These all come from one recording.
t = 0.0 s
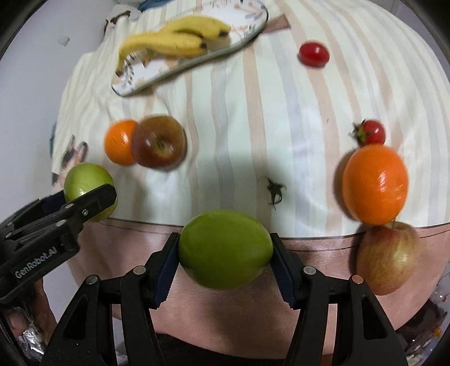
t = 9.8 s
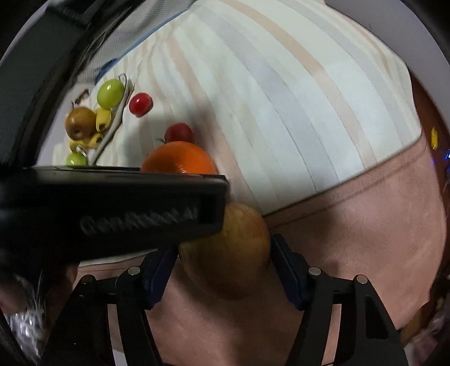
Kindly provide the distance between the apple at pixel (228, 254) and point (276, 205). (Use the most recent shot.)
Approximately 1.9 inches
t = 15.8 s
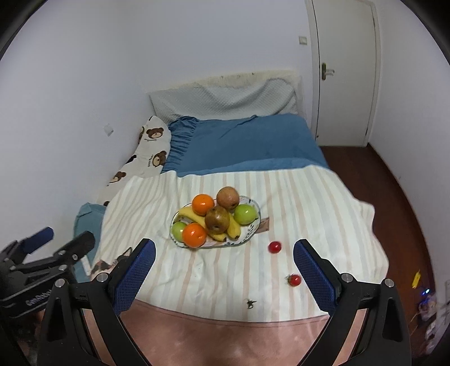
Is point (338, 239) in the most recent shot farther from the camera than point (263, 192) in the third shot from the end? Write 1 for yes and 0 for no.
1
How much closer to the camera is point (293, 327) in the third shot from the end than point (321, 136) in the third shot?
64.8 inches
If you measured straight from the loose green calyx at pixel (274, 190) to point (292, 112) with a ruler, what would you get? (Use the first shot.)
Approximately 2.7 inches
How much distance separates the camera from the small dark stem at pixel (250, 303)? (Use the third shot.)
Approximately 12.1 inches
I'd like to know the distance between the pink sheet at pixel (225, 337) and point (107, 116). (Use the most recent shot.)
Approximately 58.4 inches
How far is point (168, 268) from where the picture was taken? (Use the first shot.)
Approximately 3.3 inches
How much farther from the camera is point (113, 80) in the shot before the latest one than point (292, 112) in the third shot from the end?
3.3 inches
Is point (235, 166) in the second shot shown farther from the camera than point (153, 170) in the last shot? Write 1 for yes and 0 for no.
0
